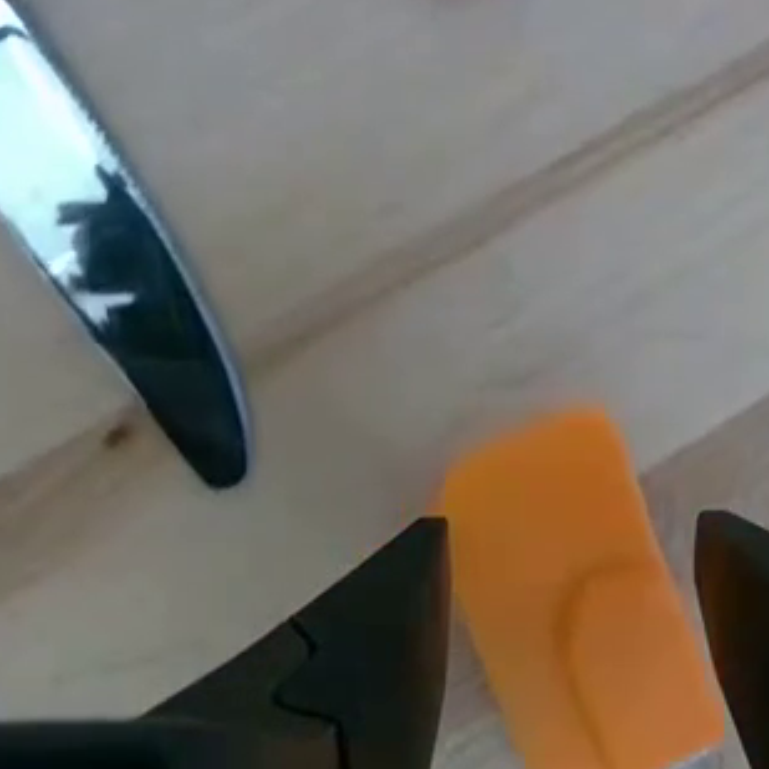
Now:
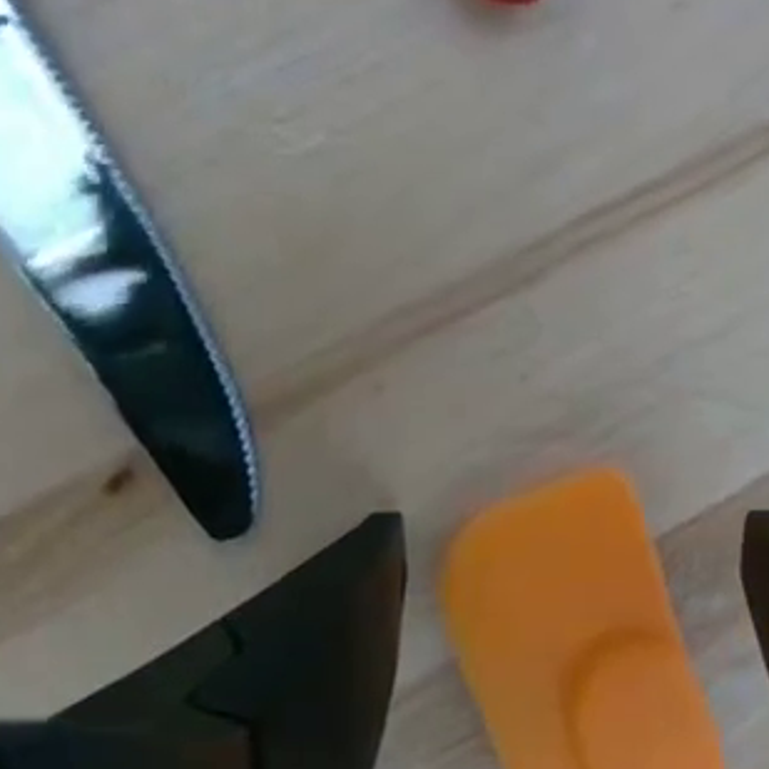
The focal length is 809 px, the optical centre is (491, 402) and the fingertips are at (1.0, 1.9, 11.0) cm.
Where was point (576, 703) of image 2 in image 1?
[568, 638]
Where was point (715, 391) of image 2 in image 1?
[689, 331]
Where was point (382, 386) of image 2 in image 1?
[364, 337]
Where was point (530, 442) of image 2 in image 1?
[511, 384]
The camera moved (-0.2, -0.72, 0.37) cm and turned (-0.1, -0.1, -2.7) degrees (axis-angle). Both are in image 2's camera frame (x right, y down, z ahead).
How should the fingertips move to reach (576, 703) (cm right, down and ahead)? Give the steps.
In image 1: (568, 638)
Lens distortion: small
With the camera's turn undone = (568, 638) rotated by (0.1, 0.1, 2.7) degrees = (558, 640)
Shift in y = 640 - 703 = -63 px
Pixels from centre = 640 - 402 = 238 px
Depth = (focal length * move down - pixels from centre * move ahead) / shift = (809 * (-0.72) - 238 * 0.37) / (-63) = (-582.48 - 88.06) / (-63) = -670.54 / (-63) = 10.6 cm
Right of the camera = (x - centre x) * depth / focal length = (576 - 491) * 10.6 / 809 = 1.1 cm
Down from the camera = (y - centre y) * depth / focal length = (703 - 402) * 10.6 / 809 = 3.9 cm
Offset = (right, down, depth) - fingertips = (1.1, 3.9, 10.6) - (1.0, 1.9, 11.0) = (0.1, 2.0, -0.4) cm
Between the fingers? no
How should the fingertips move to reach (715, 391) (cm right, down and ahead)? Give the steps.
In image 1: (689, 331)
Lens distortion: small
With the camera's turn undone = (689, 331) rotated by (0.1, 0.1, 2.7) degrees = (694, 339)
Shift in y = 339 - 391 = -52 px
Pixels from centre = 339 - 402 = -63 px
Depth = (focal length * move down - pixels from centre * move ahead) / shift = (809 * (-0.72) - (-63) * 0.37) / (-52) = (-582.48 - (-23.31)) / (-52) = -559.17 / (-52) = 10.8 cm
Right of the camera = (x - centre x) * depth / focal length = (715 - 491) * 10.8 / 809 = 3.0 cm
Down from the camera = (y - centre y) * depth / focal length = (391 - 402) * 10.8 / 809 = -0.1 cm
Offset = (right, down, depth) - fingertips = (3.0, -0.1, 10.8) - (1.0, 1.9, 11.0) = (2.0, -2.0, -0.2) cm
Between the fingers? no
